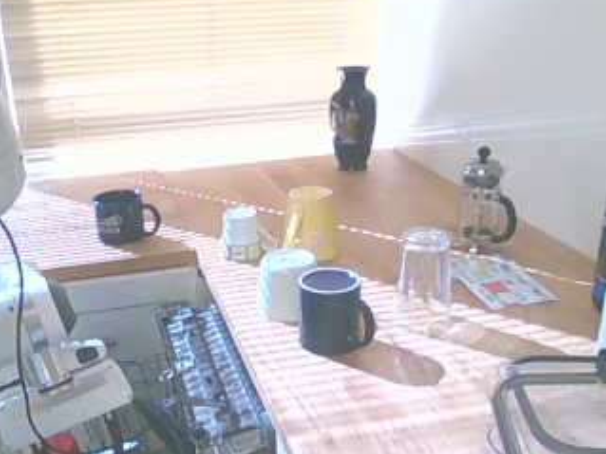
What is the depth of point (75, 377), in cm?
109.5
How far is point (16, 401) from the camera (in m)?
1.081
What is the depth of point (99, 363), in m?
1.095
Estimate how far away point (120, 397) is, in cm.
111.1
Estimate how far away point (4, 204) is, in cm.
86.1
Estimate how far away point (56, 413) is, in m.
1.093
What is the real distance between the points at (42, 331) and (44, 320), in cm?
1.6
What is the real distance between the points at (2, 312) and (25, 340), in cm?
4.7
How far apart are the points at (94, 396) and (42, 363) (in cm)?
9.4
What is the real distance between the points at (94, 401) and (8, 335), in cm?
20.0
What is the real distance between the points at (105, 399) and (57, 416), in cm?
7.2
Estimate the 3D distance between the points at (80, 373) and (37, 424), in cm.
9.8
